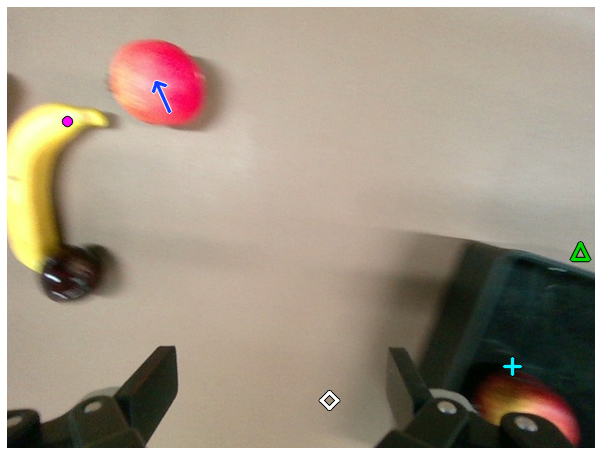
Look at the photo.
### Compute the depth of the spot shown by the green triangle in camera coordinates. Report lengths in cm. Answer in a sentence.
Its depth is about 35.2 centimetres.

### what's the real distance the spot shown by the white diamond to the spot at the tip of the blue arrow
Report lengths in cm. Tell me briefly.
37.1 centimetres

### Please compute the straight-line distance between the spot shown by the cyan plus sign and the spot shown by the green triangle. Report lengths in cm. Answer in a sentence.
They're about 13.7 centimetres apart.

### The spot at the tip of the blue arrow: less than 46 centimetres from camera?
Yes

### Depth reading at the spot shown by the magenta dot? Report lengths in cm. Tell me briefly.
35.8 centimetres or so.

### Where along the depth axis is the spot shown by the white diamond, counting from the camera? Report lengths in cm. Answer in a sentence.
The camera is 40.5 centimetres from the spot shown by the white diamond.

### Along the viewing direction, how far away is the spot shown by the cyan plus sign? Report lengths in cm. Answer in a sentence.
I'd say 37.6 centimetres.

